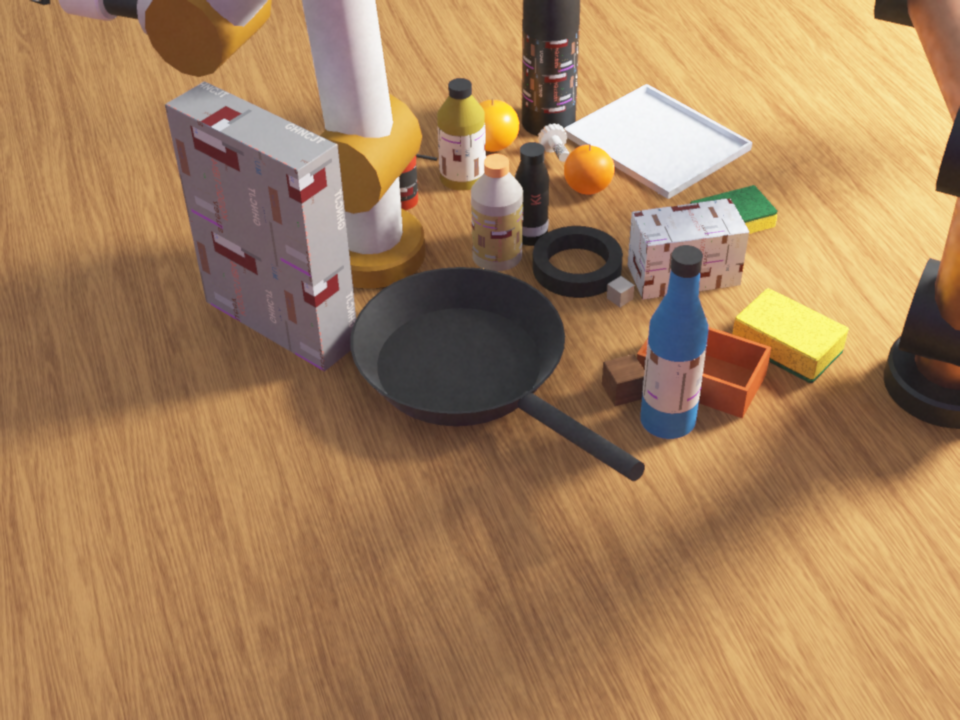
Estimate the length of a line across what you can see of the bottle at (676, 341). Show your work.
Actual size ~ 5.7 cm
Edges: (648, 338), (705, 345)
Size in the image = sqrt((705 - 648)**2 + (345 - 338)**2) = 57 px
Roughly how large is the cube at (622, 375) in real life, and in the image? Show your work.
Actual size ~ 5.0 cm
Edges: (618, 358), (629, 402)
Size in the image = sqrt((629 - 618)**2 + (402 - 358)**2) = 45 px
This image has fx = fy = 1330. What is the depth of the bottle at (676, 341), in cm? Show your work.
Depth = focal length * actual size / size in the image = 1330 * 5.7 / 57 = 133.0 cm
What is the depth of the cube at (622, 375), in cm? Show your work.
Depth = focal length * actual size / size in the image = 1330 * 5.0 / 45 = 147.8 cm
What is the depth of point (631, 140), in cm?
183.1
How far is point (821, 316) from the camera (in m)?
1.514
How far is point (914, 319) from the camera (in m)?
1.387
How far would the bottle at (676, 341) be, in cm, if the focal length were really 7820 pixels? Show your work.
Depth = focal length * actual size / size in the image = 7820 * 5.7 / 57 = 782.0 cm
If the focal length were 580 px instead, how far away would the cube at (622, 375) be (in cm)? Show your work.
Depth = focal length * actual size / size in the image = 580 * 5.0 / 45 = 64.4 cm
